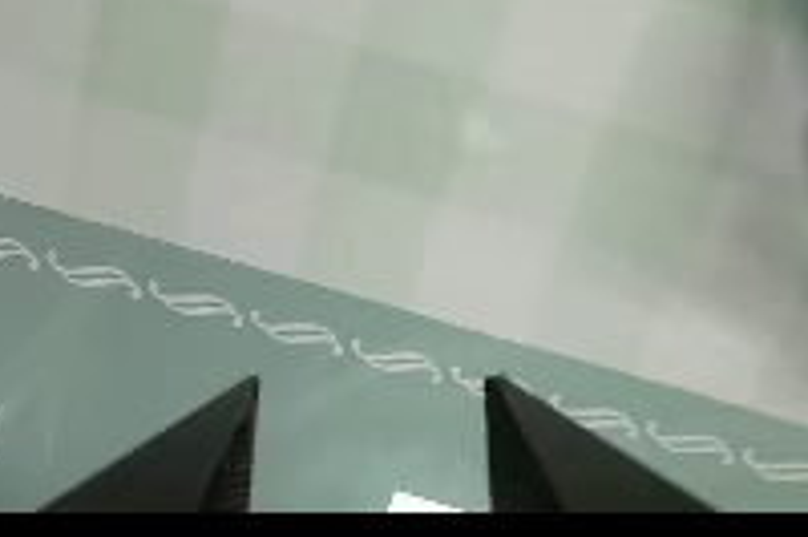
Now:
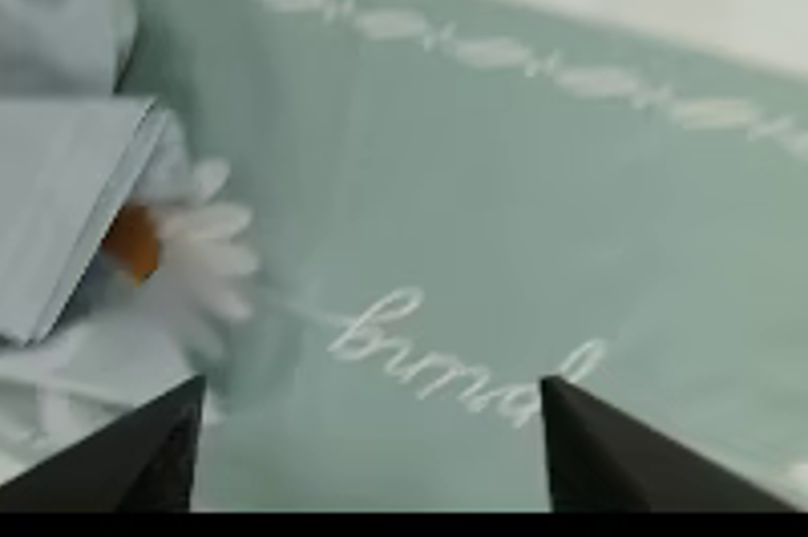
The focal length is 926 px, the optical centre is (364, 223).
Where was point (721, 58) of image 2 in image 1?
[400, 312]
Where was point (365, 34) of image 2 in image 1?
[74, 289]
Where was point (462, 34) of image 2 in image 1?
[170, 289]
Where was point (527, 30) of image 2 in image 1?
[230, 287]
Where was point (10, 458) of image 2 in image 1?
out of view
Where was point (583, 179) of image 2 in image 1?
[291, 412]
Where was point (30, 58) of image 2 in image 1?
out of view
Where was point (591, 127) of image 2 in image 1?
[295, 368]
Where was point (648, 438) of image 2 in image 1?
on the gripper
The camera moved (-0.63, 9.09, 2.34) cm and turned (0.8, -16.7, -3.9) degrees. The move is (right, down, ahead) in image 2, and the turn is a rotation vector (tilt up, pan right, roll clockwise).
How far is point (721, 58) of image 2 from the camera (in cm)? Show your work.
Same point in image 1: (400, 312)
Lens distortion: small
Without the rotation = (400, 312) rotated by (-0.8, 16.7, 3.9) degrees = (674, 342)
Disparity in y = 342 − 58 = 284 px
Pixels from centre = 342 − 223 = 119 px
Depth = (focal length × move down − pixels from centre × move ahead) / disparity = (926 × 9.09 − 119 × 2.34) / 284 = (8417.34 − 278.46) / 284 = 8138.88 / 284 = 28.7 cm
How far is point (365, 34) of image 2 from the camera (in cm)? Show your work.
Same point in image 1: (74, 289)
Lens distortion: small
Without the rotation = (74, 289) rotated by (-0.8, 16.7, 3.9) degrees = (349, 289)
Disparity in y = 289 − 34 = 255 px
Pixels from centre = 289 − 223 = 66 px
Depth = (focal length × move down − pixels from centre × move ahead) / disparity = (926 × 9.09 − 66 × 2.34) / 255 = (8417.34 − 154.44) / 255 = 8262.9 / 255 = 32.4 cm
